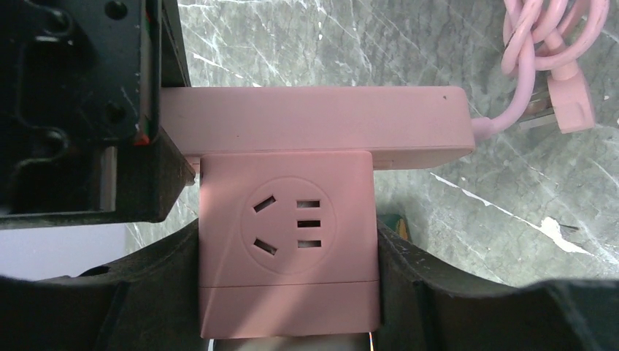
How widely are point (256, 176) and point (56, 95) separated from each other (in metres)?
0.061

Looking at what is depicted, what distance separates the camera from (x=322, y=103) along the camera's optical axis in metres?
0.113

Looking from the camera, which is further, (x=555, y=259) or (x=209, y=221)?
(x=555, y=259)

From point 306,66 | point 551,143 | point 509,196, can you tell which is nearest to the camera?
point 551,143

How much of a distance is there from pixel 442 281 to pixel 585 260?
21.9cm

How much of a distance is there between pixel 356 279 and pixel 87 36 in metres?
0.094

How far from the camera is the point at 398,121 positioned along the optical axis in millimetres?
114

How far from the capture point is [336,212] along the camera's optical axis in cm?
10.6

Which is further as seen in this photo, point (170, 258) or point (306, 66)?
point (306, 66)

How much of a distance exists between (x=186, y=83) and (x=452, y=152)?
10.5 cm

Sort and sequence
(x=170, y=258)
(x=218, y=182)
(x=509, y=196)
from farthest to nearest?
(x=509, y=196) > (x=218, y=182) > (x=170, y=258)

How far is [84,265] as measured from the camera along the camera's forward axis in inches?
24.38

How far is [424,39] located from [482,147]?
9.4 cm

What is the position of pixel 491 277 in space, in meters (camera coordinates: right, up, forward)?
(0.147, -0.080, 0.251)

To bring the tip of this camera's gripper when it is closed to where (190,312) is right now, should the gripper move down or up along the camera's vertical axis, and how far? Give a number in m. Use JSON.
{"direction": "down", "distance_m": 0.025}

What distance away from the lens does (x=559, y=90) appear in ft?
0.616

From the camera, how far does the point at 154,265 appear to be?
7.9cm

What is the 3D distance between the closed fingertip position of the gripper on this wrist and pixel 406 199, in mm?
160

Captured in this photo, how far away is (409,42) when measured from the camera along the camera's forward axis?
0.248 m

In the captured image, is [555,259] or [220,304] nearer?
[220,304]

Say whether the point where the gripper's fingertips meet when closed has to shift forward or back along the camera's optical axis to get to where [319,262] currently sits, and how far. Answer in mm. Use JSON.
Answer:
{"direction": "back", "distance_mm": 46}

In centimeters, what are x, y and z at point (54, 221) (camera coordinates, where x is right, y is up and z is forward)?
(-5.3, -0.9, 6.5)

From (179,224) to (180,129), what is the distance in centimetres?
45.2

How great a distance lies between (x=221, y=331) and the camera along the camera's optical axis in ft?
0.329

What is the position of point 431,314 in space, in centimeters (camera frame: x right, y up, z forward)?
(2.5, -2.8, 6.4)

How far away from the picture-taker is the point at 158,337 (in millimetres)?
77

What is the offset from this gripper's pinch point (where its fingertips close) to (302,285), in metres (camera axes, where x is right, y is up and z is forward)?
(0.004, -0.018, -0.047)
